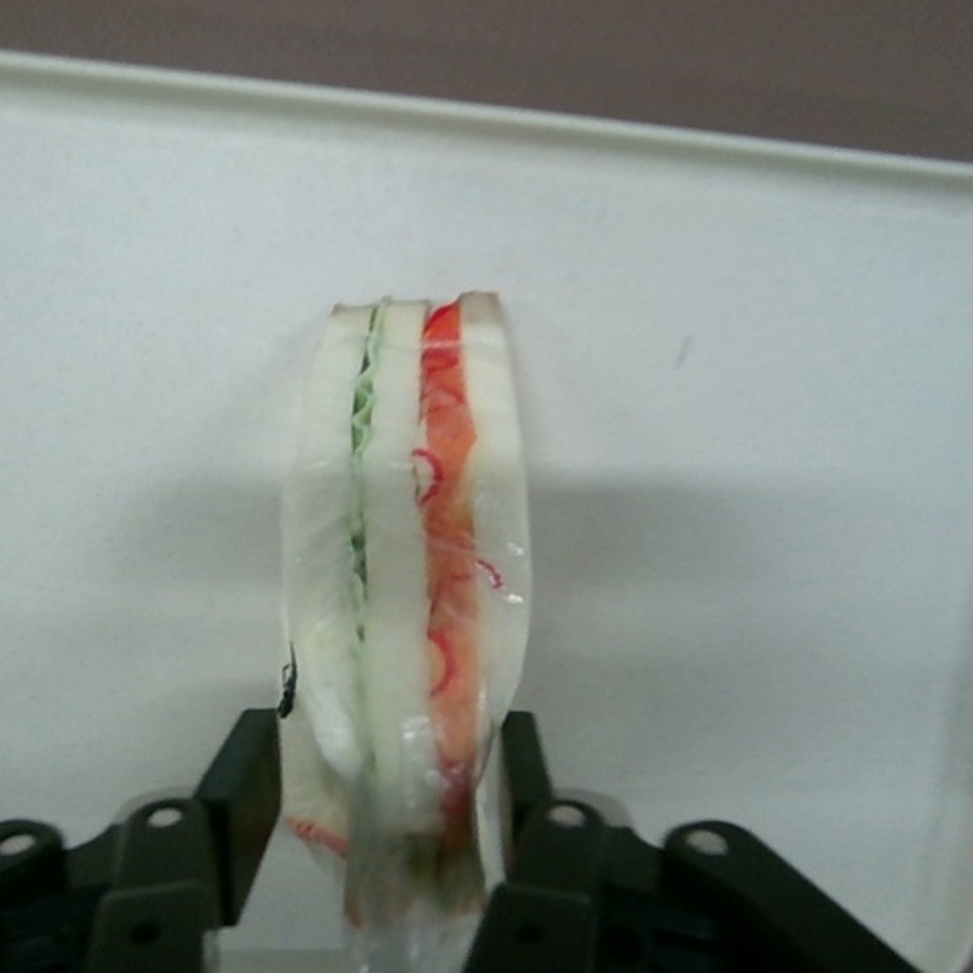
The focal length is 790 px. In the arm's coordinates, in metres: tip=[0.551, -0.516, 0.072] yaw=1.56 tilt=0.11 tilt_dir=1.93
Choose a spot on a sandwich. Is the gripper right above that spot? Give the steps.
Sandwich: pixel (406, 586)
Going straight down, the gripper lands at: (391, 748)
Gap right in the picture ≈ 0.004 m
Gap up in the picture ≈ 0.035 m
Picture right, in the arm's axes = (cos(yaw), sin(yaw)) = (cos(1.56), sin(1.56)) = (0.011, 1.000)
Picture up, in the arm's axes = (-sin(yaw), cos(yaw)) = (-1.000, 0.011)
Move = gap right × picture right + gap up × picture up = 0.004 × (0.011, 1.000) + 0.035 × (-1.000, 0.011) = (-0.035, 0.004) m
Target = tip + move = (0.551, -0.516) + (-0.035, 0.004) = (0.516, -0.512) m
Length of the move = √((-0.035)² + 0.004²) = 0.035 m
Lined up (within 0.02 m)? 0.035 ≥ 0.02, so no
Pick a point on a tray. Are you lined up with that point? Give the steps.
Tray: pixel (809, 406)
Going straight down, the gripper lands at: (391, 748)
Gap right in the picture ≈ 0.126 m
Gap up in the picture ≈ 0.069 m
Picture right, in the arm's axes = (cos(yaw), sin(yaw)) = (cos(1.56), sin(1.56)) = (0.011, 1.000)
Picture up, in the arm's axes = (-sin(yaw), cos(yaw)) = (-1.000, 0.011)
Move = gap right × picture right + gap up × picture up = 0.126 × (0.011, 1.000) + 0.069 × (-1.000, 0.011) = (-0.068, 0.127) m
Target = tip + move = (0.551, -0.516) + (-0.068, 0.127) = (0.483, -0.389) m
Length of the move = √((-0.068)² + 0.127²) = 0.144 m
Lined up (within 0.02 m)? 0.144 ≥ 0.02, so no
